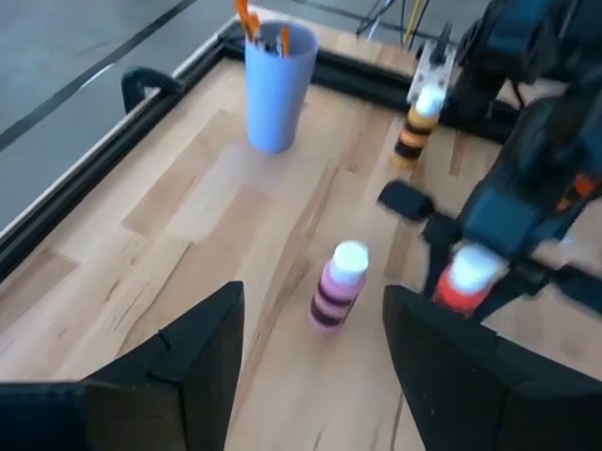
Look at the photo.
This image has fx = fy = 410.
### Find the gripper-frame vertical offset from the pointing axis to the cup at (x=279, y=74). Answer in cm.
6.2 cm up.

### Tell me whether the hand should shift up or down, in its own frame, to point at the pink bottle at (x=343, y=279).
Down.

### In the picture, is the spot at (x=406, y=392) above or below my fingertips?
Below.

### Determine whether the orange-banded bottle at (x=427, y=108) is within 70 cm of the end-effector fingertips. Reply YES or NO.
YES.

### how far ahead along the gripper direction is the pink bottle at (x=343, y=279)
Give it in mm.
169 mm.

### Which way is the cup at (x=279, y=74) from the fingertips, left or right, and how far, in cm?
1.1 cm to the left.

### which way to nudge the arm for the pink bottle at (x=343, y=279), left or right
Right.

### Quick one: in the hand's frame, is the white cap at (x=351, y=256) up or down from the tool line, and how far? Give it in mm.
63 mm down.

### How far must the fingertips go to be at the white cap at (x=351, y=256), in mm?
188 mm.

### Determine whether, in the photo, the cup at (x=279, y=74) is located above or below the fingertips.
Above.

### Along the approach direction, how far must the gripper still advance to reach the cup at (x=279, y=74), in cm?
33.7 cm.

